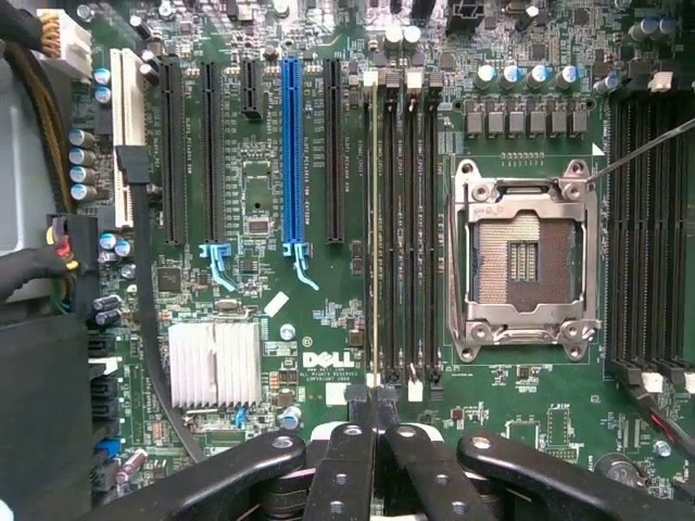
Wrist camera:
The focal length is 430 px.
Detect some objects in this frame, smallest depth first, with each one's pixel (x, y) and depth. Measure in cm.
black cable: [17, 268]; 16.0 cm
black cable: [22, 62]; 18.9 cm
black cable: [133, 160]; 20.0 cm
black cable: [646, 403]; 20.1 cm
white power connector: [75, 59]; 20.6 cm
silver heatsink: [212, 364]; 21.7 cm
silver CPU socket: [521, 263]; 21.8 cm
green motherboard: [306, 156]; 22.0 cm

